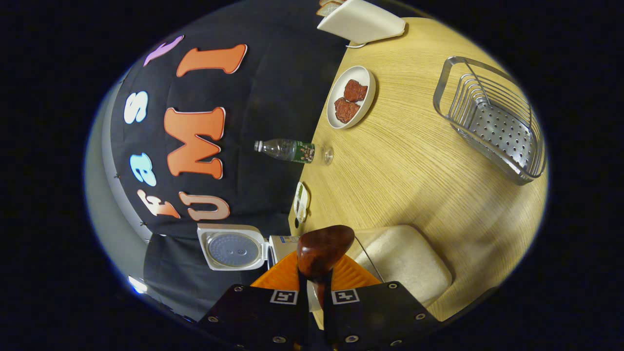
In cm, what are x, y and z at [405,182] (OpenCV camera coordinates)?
(13.9, 0.5, 20.8)

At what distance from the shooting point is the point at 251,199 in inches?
31.03

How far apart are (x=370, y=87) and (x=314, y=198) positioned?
0.45m

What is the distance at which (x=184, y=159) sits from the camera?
527mm

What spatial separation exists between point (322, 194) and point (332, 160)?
136 mm

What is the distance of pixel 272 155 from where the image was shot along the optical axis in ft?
1.31

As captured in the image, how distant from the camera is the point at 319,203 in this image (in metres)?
0.52

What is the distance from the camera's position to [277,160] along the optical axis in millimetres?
687

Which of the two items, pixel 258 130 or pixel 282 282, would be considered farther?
pixel 258 130

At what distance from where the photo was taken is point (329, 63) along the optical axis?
0.45 meters

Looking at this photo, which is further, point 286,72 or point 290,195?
point 290,195

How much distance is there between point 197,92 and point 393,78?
25.28 inches

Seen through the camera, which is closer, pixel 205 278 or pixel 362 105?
pixel 362 105

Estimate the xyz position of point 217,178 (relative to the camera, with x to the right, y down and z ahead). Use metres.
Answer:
(-0.459, -0.003, 0.650)

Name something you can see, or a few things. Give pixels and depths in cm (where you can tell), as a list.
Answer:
- wire chopstick holder [492,126]
- cooker [234,248]: 44.0 cm
- white toaster [363,22]
- small dish [301,201]: 66.3 cm
- wooden spoon [324,248]
- clear rice container [407,263]

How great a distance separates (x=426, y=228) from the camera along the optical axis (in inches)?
6.29

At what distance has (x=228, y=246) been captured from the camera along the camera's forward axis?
427 millimetres

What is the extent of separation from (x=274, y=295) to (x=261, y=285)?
19 millimetres
